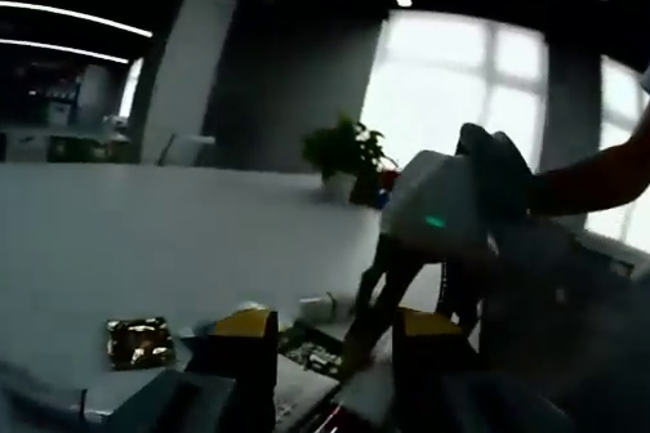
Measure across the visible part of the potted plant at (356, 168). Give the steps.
Real span ~ 36.8 cm
Edges: (330, 127), (376, 198)
Span in pixels = sqrt((376 - 330)**2 + (198 - 127)**2) = 85 px
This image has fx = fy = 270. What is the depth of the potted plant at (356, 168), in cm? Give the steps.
Depth = focal length * real span / span in pixels = 270 * 36.8 / 85 = 116.9 cm
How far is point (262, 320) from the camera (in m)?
0.101
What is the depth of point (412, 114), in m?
2.294
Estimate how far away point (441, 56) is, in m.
2.142
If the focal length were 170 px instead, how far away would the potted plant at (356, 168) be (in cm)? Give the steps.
Depth = focal length * real span / span in pixels = 170 * 36.8 / 85 = 73.6 cm
